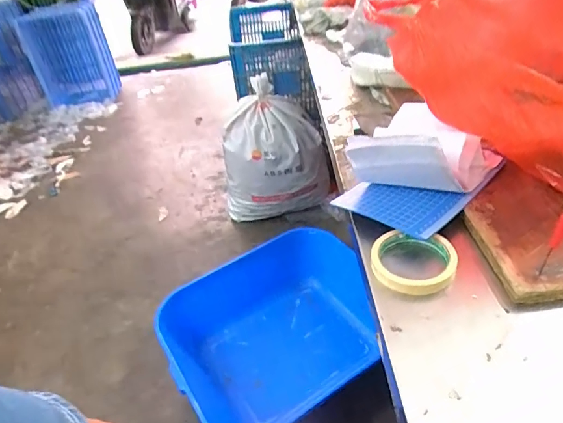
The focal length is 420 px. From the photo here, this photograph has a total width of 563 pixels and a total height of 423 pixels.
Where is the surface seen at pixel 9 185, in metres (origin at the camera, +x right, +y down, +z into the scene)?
(-1.383, -0.131, 2.159)

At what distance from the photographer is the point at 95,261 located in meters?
1.74

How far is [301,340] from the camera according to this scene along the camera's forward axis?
1292mm

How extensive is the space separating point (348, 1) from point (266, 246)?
0.79 m

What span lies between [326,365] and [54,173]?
5.956ft

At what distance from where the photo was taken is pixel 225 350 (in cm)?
133.1

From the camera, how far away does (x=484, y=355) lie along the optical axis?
397 mm

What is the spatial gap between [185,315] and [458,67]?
1.10 m

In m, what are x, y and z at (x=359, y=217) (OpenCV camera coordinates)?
(0.102, 0.008, 0.555)

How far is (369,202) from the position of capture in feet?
1.97

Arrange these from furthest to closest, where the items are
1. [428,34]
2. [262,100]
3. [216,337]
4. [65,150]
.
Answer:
[65,150]
[262,100]
[216,337]
[428,34]

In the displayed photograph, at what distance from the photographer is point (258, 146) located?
1.47 metres

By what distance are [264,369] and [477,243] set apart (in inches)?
36.00

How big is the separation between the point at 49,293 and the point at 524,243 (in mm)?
1637

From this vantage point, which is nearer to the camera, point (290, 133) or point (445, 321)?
point (445, 321)

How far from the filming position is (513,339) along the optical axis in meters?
0.40

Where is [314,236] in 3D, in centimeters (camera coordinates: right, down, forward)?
(11.3, 8.4, 142.9)

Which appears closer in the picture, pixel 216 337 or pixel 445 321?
pixel 445 321

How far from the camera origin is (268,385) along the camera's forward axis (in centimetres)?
119.1

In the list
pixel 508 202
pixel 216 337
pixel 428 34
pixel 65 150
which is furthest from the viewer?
pixel 65 150

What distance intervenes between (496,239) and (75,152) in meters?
2.34

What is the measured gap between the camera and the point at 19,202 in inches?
81.98

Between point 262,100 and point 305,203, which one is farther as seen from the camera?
point 305,203
